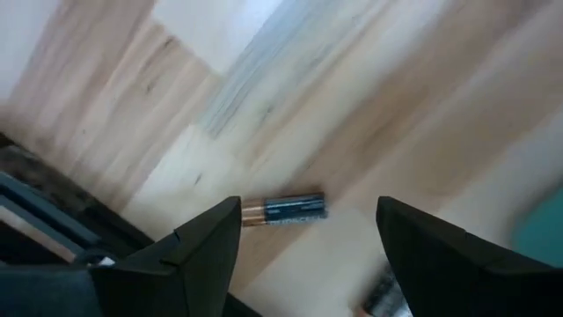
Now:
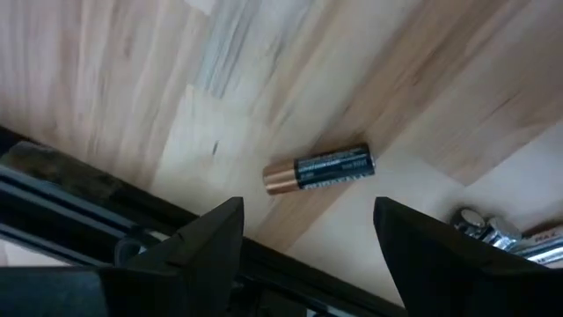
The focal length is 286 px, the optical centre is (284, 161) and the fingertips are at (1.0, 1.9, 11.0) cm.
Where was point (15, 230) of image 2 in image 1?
out of view
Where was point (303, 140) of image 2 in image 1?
[274, 183]
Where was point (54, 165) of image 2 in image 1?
[37, 172]
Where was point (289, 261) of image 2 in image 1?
[241, 303]
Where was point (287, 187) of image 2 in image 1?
[255, 221]
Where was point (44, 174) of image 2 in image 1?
[25, 178]
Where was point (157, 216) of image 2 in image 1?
[123, 236]
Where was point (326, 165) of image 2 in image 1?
[290, 205]
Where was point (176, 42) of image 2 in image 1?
[191, 90]
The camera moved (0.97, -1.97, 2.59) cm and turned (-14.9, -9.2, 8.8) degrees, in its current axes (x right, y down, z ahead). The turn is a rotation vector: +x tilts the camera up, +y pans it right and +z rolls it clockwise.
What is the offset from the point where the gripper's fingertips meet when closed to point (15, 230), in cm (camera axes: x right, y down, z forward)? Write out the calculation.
In image 1: out of view, so can't triangulate
Depth by eye ≈ 16.8 cm
Right of the camera ≈ -16.0 cm
Down from the camera ≈ 4.1 cm
Offset = (right, down, depth) − fingertips = (-16.0, 4.1, 16.8) − (1.0, 1.9, 11.0) = (-17.0, 2.2, 5.8) cm
Is that point where the fingertips would close? no
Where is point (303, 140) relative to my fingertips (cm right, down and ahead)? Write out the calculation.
In image 1: (274, 183)
Lens distortion: small
With the camera's turn undone = (274, 183) rotated by (14.9, 9.2, -8.8) degrees = (318, 106)
Parallax in y = 106 − 140 = -34 px
Pixels from centre = 106 − 161 = -55 px
Depth = (focal length × move down − pixels from centre × move ahead) ÷ parallax = (286 × (-1.97) − (-55) × 2.59) ÷ (-34) = (-563.42 − (-142.45)) ÷ (-34) = -420.97 ÷ (-34) = 12.4 cm
Right of the camera = (x − centre x) × depth ÷ focal length = (303 − 284) × 12.4 ÷ 286 = 0.8 cm
Down from the camera = (y − centre y) × depth ÷ focal length = (140 − 161) × 12.4 ÷ 286 = -0.9 cm
Offset = (right, down, depth) − fingertips = (0.8, -0.9, 12.4) − (1.0, 1.9, 11.0) = (-0.2, -2.8, 1.4) cm
Is that point where the fingertips would close? no
